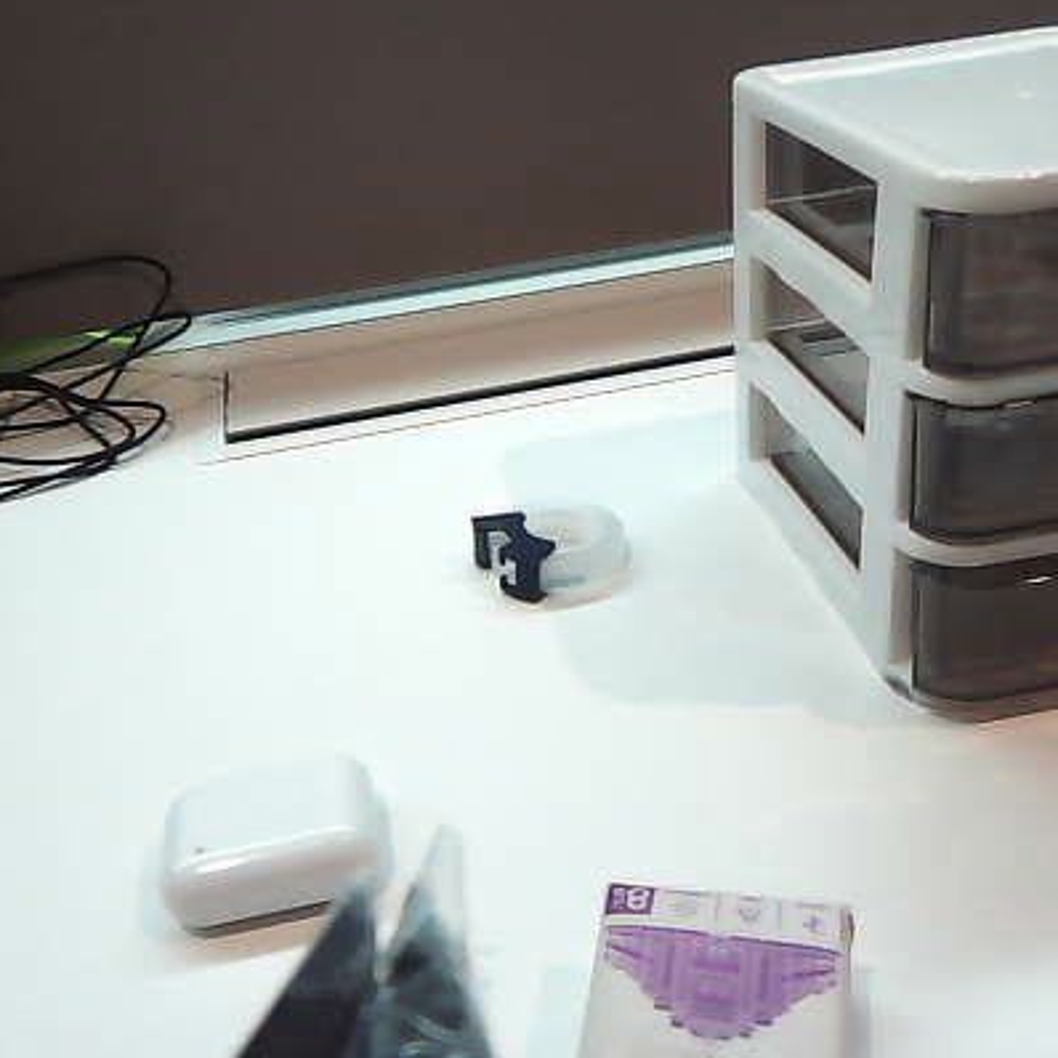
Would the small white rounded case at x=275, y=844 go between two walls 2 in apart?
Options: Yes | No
Yes

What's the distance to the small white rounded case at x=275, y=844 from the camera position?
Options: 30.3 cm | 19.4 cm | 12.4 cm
30.3 cm

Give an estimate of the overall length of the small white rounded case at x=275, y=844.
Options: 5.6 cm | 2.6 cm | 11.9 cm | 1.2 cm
5.6 cm

